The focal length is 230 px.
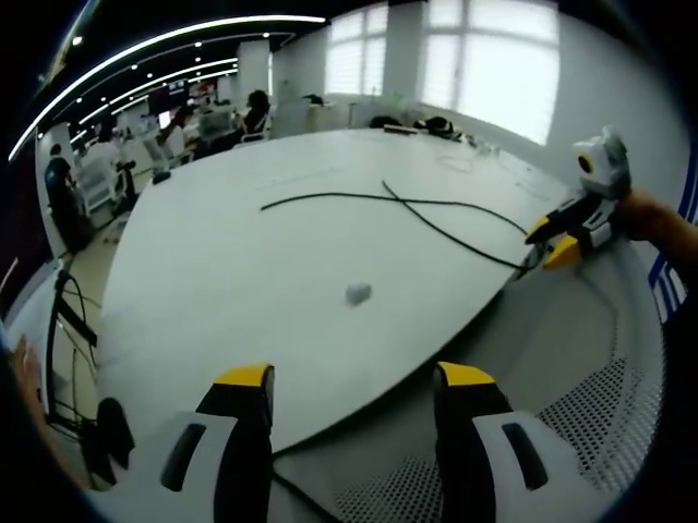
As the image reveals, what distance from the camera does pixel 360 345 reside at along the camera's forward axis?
10.58 inches

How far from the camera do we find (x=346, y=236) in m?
0.423

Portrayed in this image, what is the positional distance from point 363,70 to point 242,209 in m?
3.296

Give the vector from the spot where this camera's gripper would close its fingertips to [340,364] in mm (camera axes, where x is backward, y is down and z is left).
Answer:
(-134, 57, 17)

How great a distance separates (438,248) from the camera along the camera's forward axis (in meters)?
0.413

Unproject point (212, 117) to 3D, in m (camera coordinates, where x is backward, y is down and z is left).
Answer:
(-1.897, -1.707, 1.628)

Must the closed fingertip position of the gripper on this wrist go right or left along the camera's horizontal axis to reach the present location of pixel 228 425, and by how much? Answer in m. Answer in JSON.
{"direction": "left", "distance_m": 0.045}

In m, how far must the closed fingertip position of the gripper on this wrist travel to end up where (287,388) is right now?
0.153

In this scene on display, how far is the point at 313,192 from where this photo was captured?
55.3 centimetres

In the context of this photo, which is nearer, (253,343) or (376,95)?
(253,343)

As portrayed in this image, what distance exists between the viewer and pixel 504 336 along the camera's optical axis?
271 millimetres

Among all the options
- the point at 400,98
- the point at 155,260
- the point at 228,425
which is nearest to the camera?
the point at 228,425

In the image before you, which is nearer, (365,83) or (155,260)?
(155,260)

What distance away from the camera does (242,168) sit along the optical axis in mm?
700

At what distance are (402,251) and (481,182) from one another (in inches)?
22.68

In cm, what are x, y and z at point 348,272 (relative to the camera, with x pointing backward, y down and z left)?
(-35.8, 1.3, 0.6)

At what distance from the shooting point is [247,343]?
0.258m

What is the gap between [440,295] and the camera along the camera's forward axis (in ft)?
1.082

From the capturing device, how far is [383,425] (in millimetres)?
198

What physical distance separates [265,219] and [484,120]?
7.572 feet

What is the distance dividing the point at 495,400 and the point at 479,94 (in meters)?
2.563

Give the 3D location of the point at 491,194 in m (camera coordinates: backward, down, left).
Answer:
(-0.648, -0.234, -0.465)

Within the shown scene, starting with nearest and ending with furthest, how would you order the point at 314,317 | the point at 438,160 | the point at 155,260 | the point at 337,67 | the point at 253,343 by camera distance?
the point at 253,343 → the point at 314,317 → the point at 155,260 → the point at 438,160 → the point at 337,67

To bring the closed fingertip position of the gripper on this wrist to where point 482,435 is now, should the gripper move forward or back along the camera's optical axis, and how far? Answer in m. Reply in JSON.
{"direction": "back", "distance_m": 0.068}

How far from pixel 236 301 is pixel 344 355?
0.175 metres

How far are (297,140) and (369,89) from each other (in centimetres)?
243.4

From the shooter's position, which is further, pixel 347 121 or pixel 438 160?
pixel 347 121
